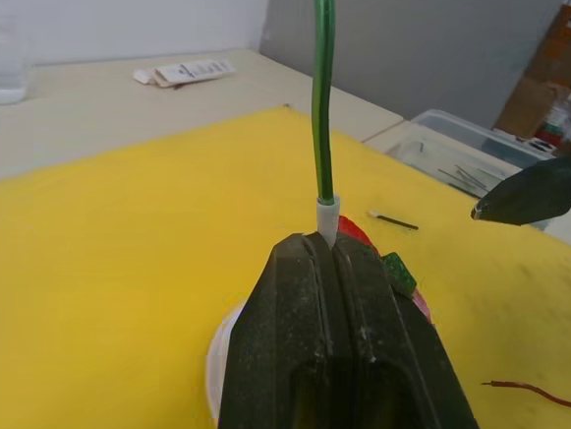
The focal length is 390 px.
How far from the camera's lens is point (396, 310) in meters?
0.064

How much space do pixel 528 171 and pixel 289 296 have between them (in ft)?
0.417

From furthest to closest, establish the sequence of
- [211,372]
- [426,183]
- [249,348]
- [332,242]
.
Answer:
[426,183]
[211,372]
[332,242]
[249,348]

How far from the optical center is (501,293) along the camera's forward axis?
1.011ft

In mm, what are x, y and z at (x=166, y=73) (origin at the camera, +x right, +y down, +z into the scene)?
(-159, -188, 514)

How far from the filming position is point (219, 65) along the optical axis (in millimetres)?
626

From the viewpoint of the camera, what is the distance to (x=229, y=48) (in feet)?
2.600

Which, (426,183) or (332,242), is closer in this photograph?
(332,242)

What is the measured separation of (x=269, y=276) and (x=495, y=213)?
112mm

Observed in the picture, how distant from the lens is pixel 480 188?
18.94 inches

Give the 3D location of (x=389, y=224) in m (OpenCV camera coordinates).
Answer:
(0.095, 0.010, 0.350)

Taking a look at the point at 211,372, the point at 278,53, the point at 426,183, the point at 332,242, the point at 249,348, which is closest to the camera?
the point at 249,348

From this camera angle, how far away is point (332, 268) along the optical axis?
73 mm

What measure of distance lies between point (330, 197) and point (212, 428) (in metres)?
0.136

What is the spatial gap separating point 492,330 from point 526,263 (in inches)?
4.83

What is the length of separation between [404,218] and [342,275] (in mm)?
312

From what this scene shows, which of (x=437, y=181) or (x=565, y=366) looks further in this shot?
(x=437, y=181)

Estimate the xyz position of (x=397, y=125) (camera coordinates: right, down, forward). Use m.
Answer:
(0.190, -0.150, 0.653)

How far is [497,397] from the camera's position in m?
0.220

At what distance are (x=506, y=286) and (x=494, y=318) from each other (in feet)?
0.169

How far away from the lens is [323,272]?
0.233ft

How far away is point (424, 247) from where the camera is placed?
0.334m

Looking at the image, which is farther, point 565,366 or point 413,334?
point 565,366
